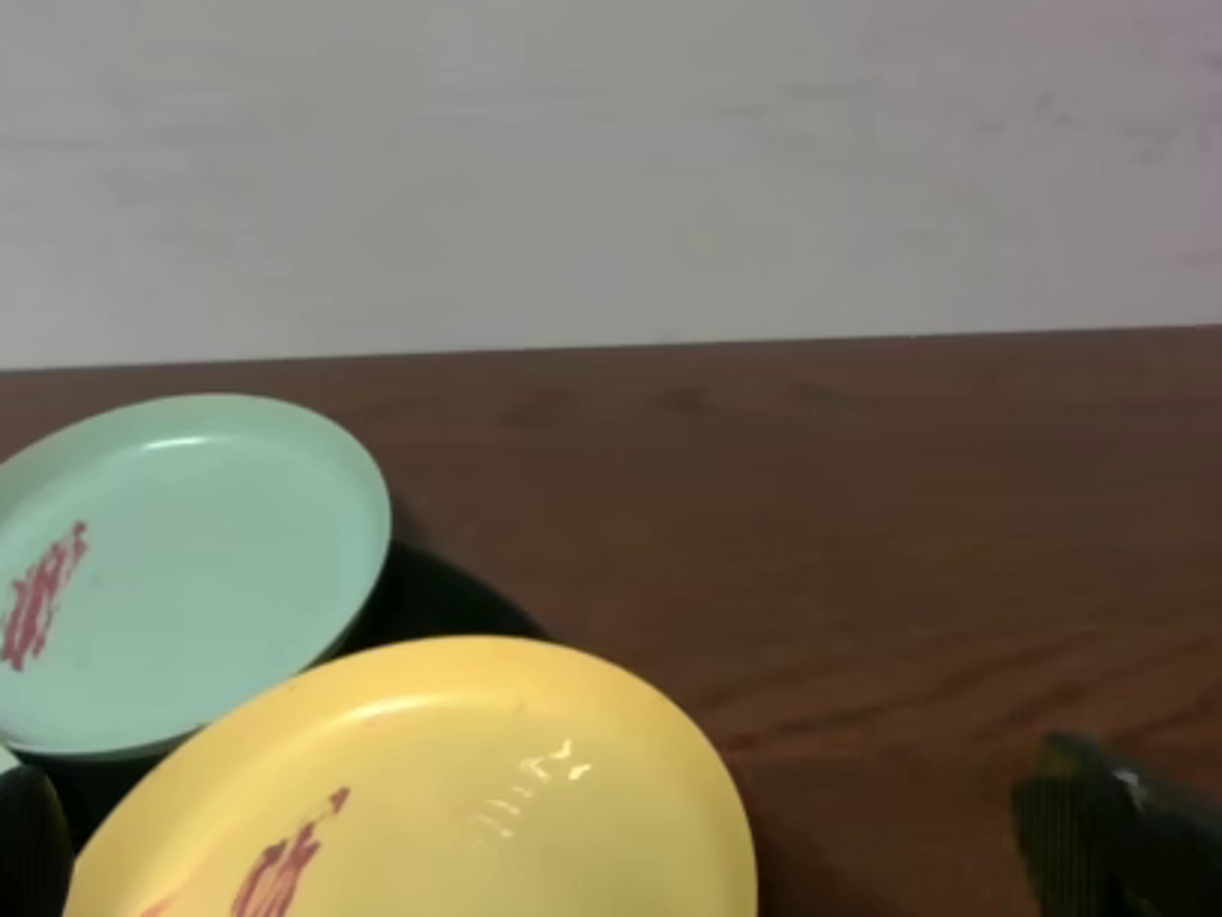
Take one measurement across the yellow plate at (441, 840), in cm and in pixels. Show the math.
Physical size ≈ 17.6 cm
Edges: (103, 828), (747, 828)
Apparent size = 747 - 103 = 644 px
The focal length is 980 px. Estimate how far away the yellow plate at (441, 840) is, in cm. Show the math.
Distance from the camera = focal length × physical size / apparent size = 980 × 17.6 / 644 = 26.8 cm
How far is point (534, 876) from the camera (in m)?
0.260
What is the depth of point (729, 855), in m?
0.239
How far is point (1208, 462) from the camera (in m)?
0.458
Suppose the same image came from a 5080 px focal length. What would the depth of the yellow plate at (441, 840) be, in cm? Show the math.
Distance from the camera = focal length × physical size / apparent size = 5080 × 17.6 / 644 = 138.8 cm
